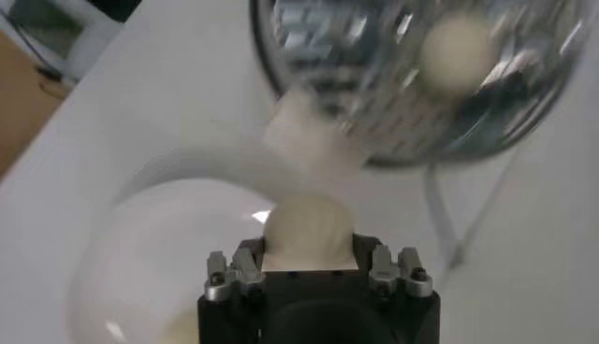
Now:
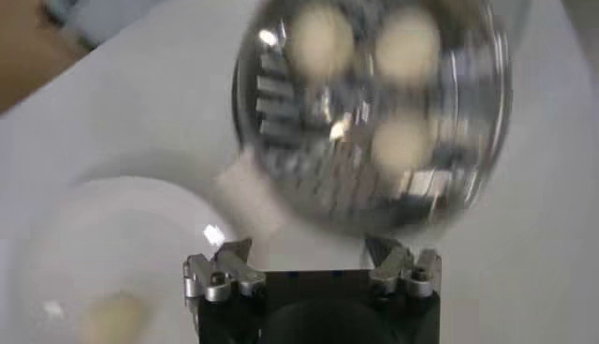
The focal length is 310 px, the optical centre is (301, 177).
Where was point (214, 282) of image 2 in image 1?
on the gripper
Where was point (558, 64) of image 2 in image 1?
out of view
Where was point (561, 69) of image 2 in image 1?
out of view
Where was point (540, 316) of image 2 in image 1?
out of view
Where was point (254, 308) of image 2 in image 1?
on the gripper
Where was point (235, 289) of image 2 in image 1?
on the gripper
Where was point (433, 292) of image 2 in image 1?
on the gripper
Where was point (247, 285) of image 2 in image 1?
on the gripper
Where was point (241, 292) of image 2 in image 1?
on the gripper
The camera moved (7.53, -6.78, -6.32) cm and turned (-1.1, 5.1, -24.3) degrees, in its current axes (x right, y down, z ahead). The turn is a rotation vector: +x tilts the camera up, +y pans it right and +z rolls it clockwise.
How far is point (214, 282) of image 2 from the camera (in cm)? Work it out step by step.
Match in image 1: it moves with the camera, so can't triangulate
Depth by eye ~ 15.1 cm
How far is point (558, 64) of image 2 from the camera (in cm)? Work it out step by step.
Match in image 1: out of view, so can't triangulate
Depth by eye ~ 61.1 cm
